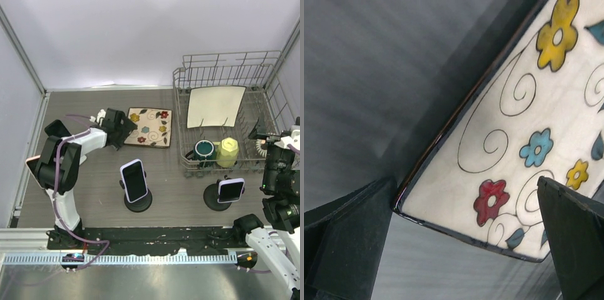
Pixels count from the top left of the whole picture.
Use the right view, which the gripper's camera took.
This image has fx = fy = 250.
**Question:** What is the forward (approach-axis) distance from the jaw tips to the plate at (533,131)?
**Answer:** Approximately 5 cm

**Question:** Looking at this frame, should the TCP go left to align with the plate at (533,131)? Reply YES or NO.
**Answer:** NO

